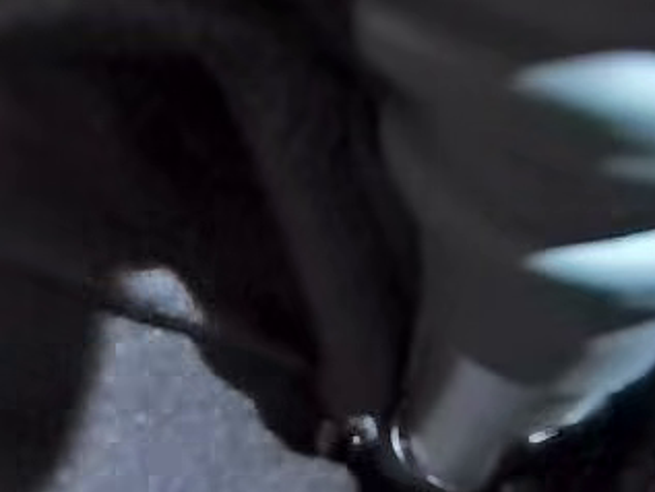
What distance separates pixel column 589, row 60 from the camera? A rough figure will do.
It's about 71 millimetres away.

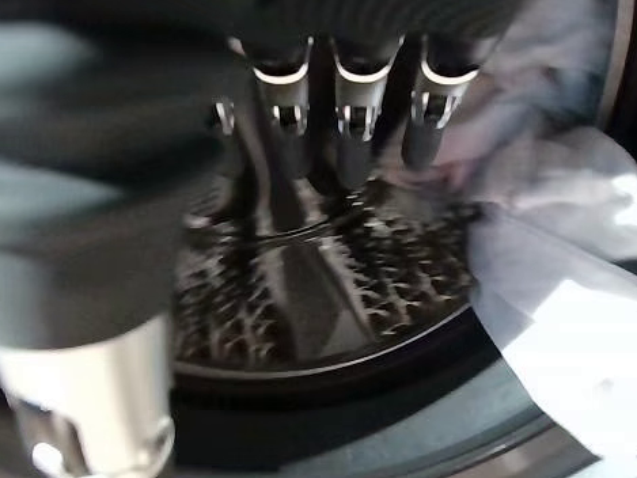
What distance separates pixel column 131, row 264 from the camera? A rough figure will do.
It's about 62 millimetres away.

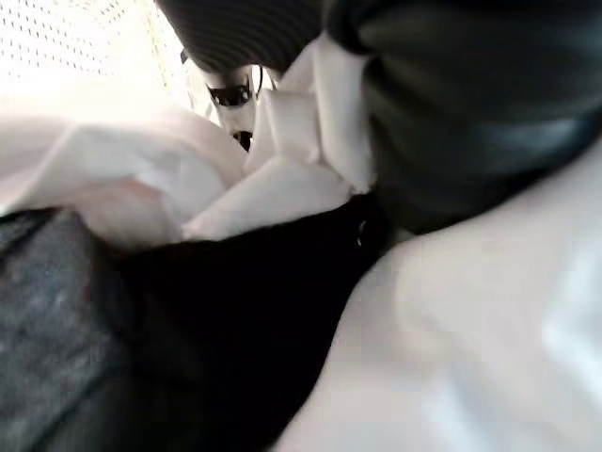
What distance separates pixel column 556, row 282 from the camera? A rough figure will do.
It's about 55 millimetres away.

